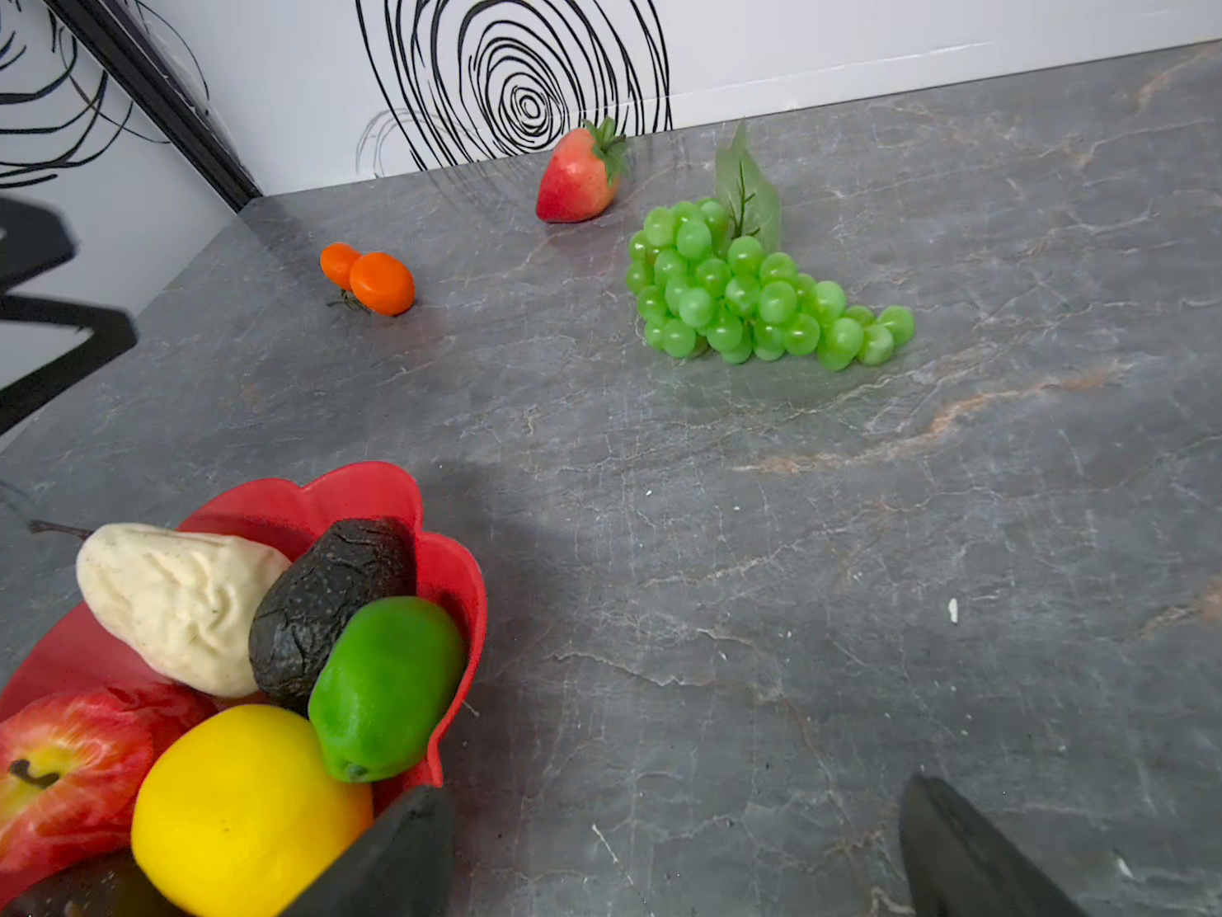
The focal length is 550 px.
Prompt: In the real world, how wide is the red strawberry at pixel (580, 180)? Measure in cm.
Response: ~5.1 centimeters

Prompt: Which object, the fruit bowl or the dark avocado at pixel (354, 568), has more distance to the camera?
Response: the fruit bowl

Prompt: Tell me the distance from the camera to the red apple. Measure in cm.
Response: ~20.2 centimeters

Prompt: Determine whether the red strawberry at pixel (580, 180) or the yellow lemon at pixel (244, 819) is closer to the camera.
Response: the yellow lemon

